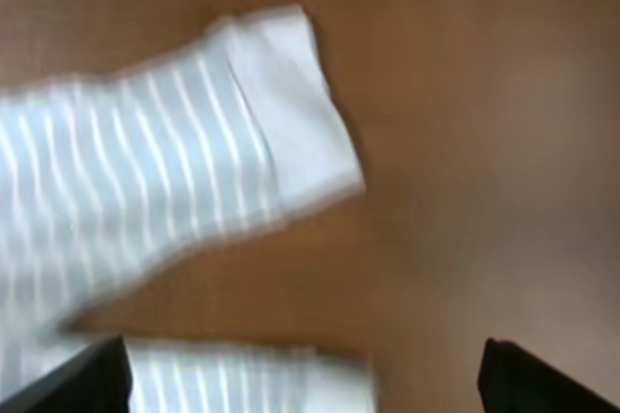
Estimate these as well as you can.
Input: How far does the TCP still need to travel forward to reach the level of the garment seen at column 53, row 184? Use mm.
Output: 97 millimetres
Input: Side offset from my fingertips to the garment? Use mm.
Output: 107 millimetres left
